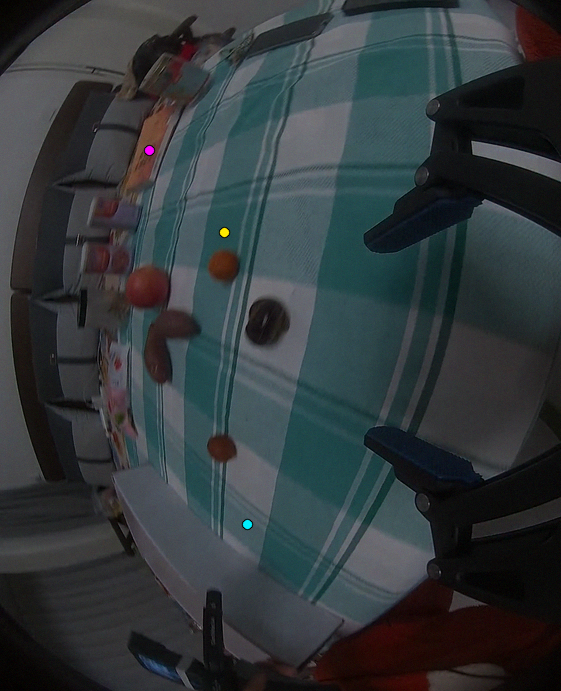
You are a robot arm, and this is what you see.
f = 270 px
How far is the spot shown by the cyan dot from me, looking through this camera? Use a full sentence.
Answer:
The camera sees the spot shown by the cyan dot at a depth of 276 millimeters.
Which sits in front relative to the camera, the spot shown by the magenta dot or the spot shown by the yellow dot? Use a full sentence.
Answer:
Looking at the spot shown by the magenta dot and the spot shown by the yellow dot, what sits nearer the lens is the spot shown by the yellow dot.
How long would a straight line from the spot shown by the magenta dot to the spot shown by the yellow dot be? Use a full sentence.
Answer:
Measured point to point, the spot shown by the magenta dot and the spot shown by the yellow dot are 406 millimeters apart.
